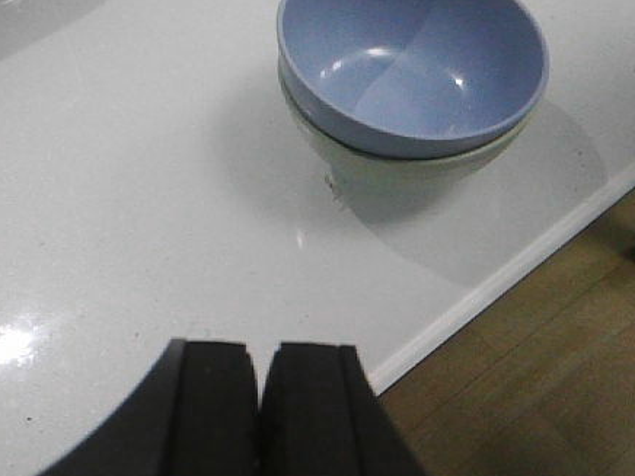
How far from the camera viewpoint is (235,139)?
419 mm

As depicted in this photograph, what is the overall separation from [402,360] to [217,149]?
0.535 ft

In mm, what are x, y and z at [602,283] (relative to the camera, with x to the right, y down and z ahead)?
(461, 73, 1209)

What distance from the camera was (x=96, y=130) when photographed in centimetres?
42.4

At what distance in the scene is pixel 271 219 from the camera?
0.389 m

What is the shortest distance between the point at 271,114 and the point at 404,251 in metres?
0.120

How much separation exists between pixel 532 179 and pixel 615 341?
0.854 meters

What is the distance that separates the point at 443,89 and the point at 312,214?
0.104 m

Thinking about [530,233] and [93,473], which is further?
[530,233]

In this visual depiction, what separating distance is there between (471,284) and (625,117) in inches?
5.63

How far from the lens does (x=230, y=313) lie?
0.360 meters

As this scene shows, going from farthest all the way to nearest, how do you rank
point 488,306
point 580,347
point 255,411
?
point 580,347 → point 488,306 → point 255,411

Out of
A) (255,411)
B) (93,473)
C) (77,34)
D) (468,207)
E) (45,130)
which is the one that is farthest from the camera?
(77,34)

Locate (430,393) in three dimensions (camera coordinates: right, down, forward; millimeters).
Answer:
(172, 239, 1118)

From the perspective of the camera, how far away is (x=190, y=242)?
0.383 meters

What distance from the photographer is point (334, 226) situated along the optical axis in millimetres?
386

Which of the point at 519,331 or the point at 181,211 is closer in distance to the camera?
the point at 181,211

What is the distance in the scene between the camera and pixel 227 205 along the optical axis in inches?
15.54

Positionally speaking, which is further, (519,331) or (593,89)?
(519,331)

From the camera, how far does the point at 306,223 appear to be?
1.270 ft

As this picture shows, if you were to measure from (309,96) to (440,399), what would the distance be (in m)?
0.864

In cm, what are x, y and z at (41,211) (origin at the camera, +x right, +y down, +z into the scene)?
(-15.6, -1.5, 39.4)

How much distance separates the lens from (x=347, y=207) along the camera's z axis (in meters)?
0.392
